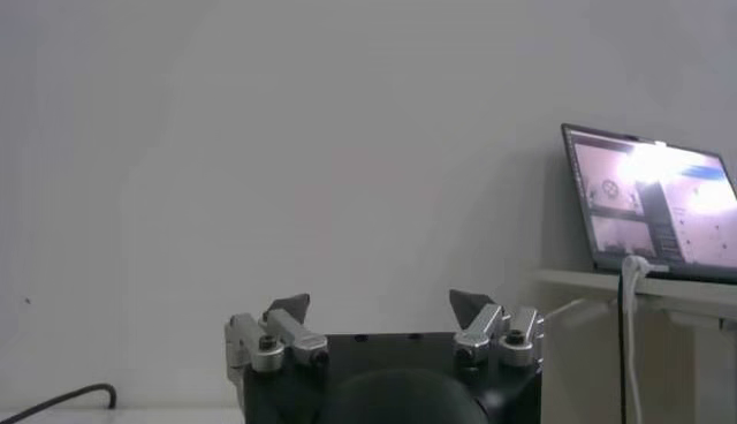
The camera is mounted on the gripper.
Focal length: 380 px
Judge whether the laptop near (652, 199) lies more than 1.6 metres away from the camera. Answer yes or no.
no
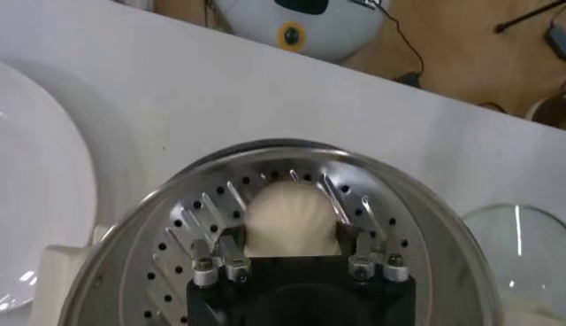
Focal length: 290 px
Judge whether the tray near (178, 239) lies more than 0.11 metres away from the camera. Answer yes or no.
yes
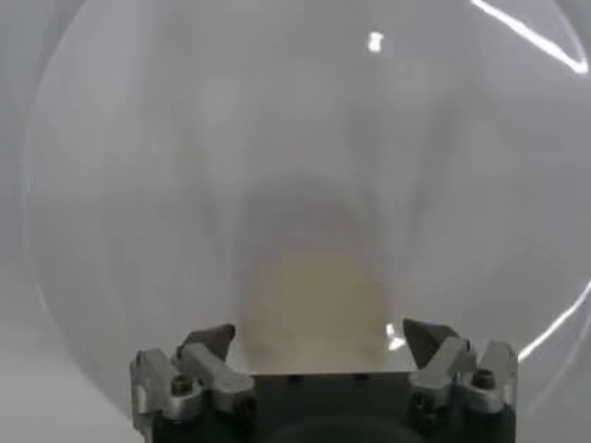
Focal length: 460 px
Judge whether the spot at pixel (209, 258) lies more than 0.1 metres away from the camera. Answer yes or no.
yes
